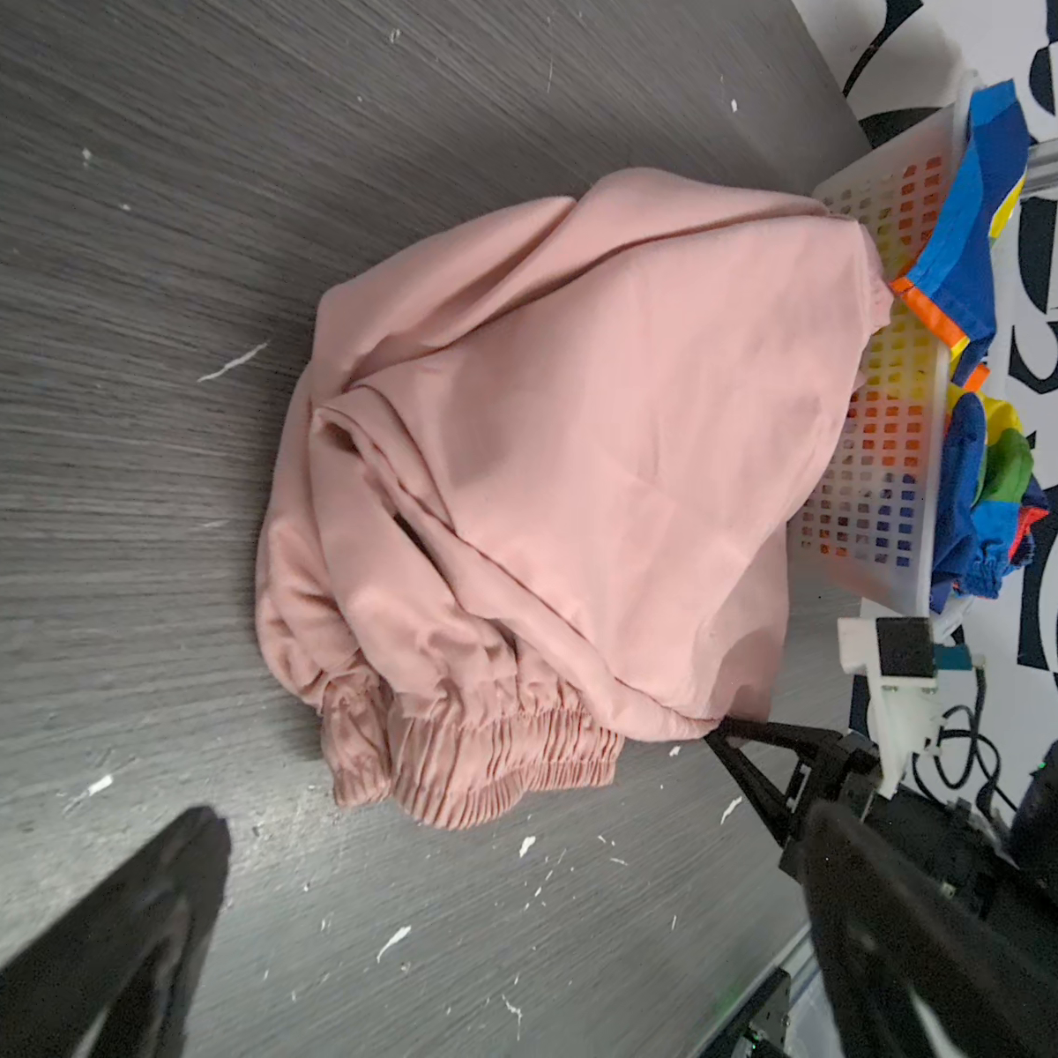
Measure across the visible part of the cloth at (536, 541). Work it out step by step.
Real span ≈ 23.9 cm
Edges: (454, 826), (645, 170)
Apparent span = sqrt((645 - 454)^2 + (826 - 170)^2) = 683 px
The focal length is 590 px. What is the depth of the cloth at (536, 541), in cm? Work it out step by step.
Depth = focal length * real span / apparent span = 590 * 23.9 / 683 = 20.6 cm
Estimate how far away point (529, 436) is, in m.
0.192
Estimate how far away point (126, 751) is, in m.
0.165
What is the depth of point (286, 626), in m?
0.185
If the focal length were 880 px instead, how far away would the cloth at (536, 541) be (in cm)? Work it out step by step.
Depth = focal length * real span / apparent span = 880 * 23.9 / 683 = 30.8 cm
